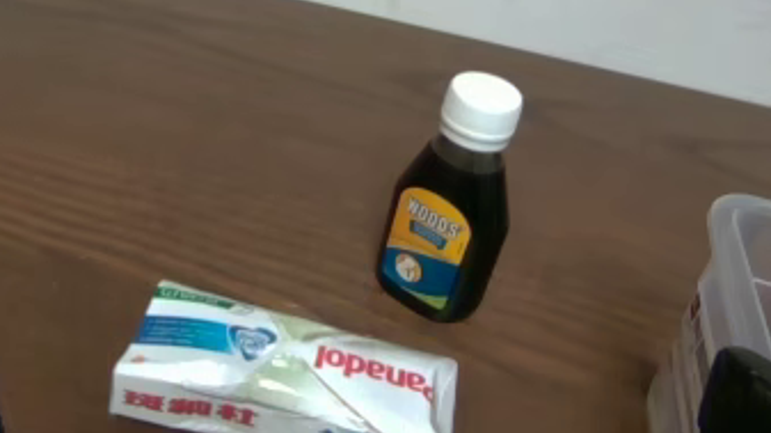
Operator: I'm wondering whether the white cap is less wide than 1.3 cm. Format: JSON
Robot: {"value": false}
Operator: I'm wondering whether the small dark bottle is less wide than 2 cm. Format: JSON
Robot: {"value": false}
Operator: Work out how far the white cap at pixel 477,115 is from the small dark bottle at pixel 447,230. Answer in centimeters. Format: JSON
Robot: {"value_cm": 5.5}
